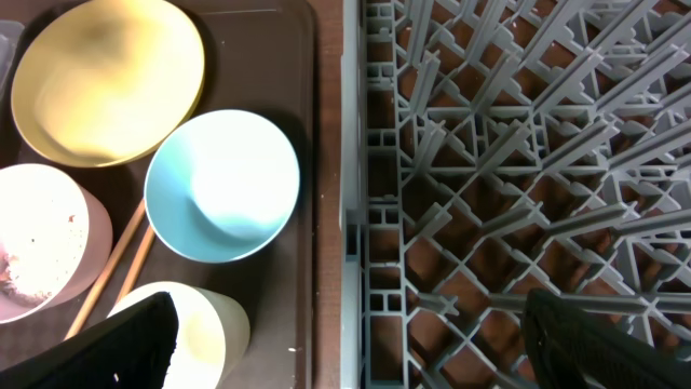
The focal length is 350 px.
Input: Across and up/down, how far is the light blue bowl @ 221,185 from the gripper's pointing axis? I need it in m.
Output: 0.11 left, 0.05 down
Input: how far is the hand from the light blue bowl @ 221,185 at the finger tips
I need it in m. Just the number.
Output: 0.24
